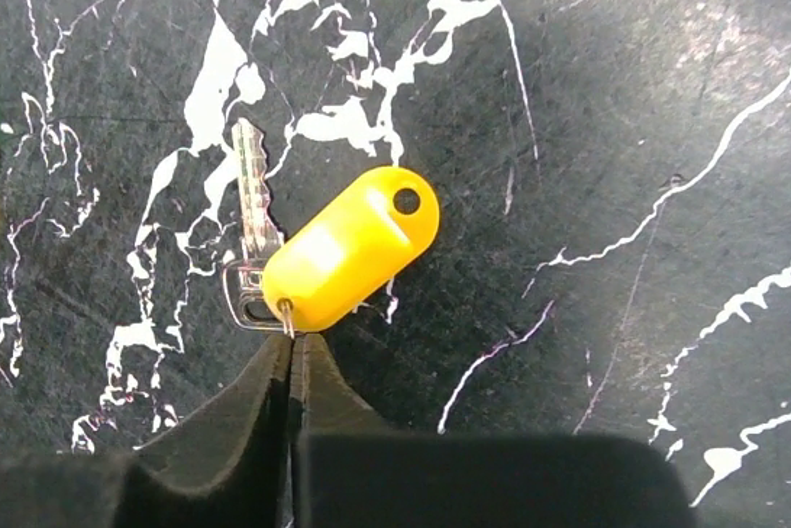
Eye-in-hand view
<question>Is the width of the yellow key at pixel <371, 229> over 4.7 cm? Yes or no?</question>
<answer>No</answer>
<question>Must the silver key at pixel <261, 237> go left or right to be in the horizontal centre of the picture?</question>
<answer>right</answer>
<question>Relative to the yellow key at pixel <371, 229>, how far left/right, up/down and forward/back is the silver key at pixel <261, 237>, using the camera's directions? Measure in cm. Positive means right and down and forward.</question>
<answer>(-2.6, 0.1, 1.8)</answer>
